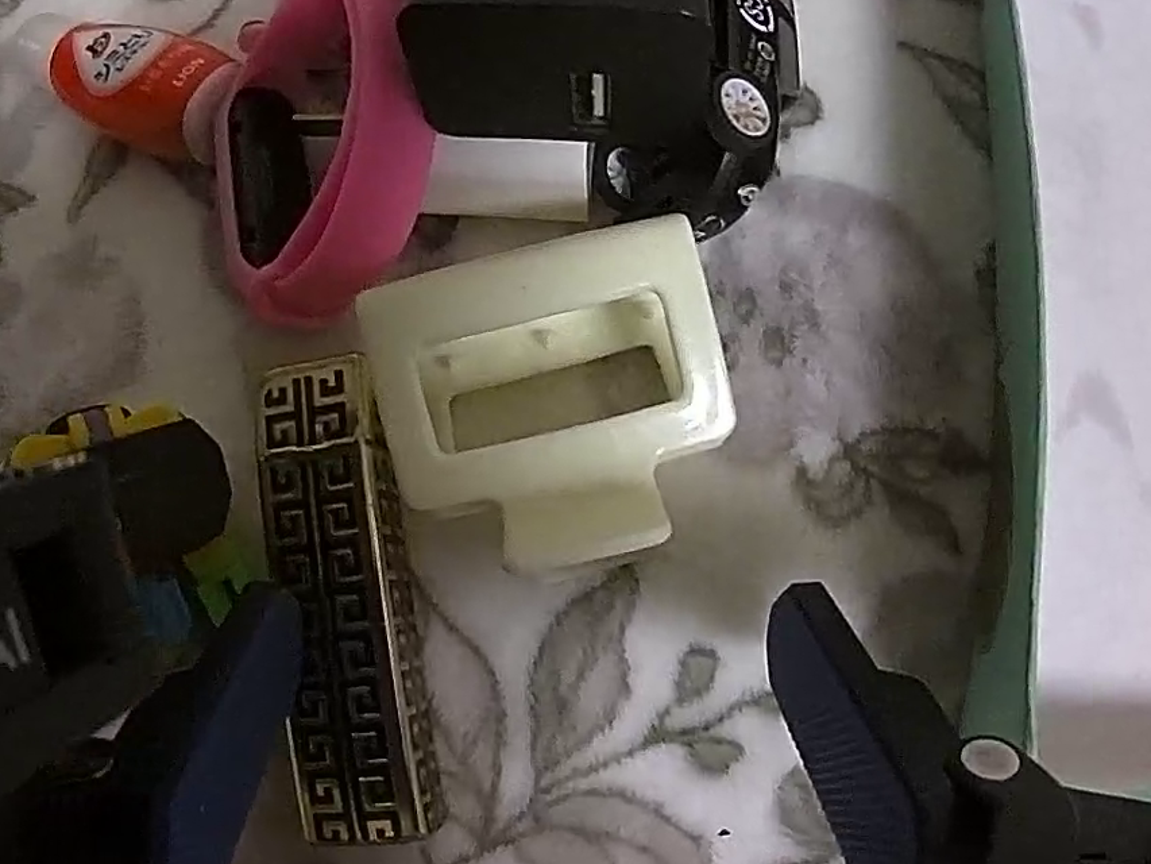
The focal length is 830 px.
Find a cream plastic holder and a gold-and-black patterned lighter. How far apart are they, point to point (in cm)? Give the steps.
Cream plastic holder: pixel (543, 382), depth ≈ 14.2 cm
Gold-and-black patterned lighter: pixel (332, 523), depth ≈ 12.5 cm
Offset across the image ≈ 3.9 cm
Depth offset = 14.2 − 12.5 = 1.7 cm
Distance = √(offset across the image² + depth offset²) = √(3.9² + 1.7²) = 4.3 cm
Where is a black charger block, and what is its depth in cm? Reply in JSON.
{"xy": [557, 11], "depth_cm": 9.9}
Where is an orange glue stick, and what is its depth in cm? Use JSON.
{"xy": [145, 84], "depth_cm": 14.7}
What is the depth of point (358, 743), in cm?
11.6
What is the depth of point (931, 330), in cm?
13.8
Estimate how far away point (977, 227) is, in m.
0.142
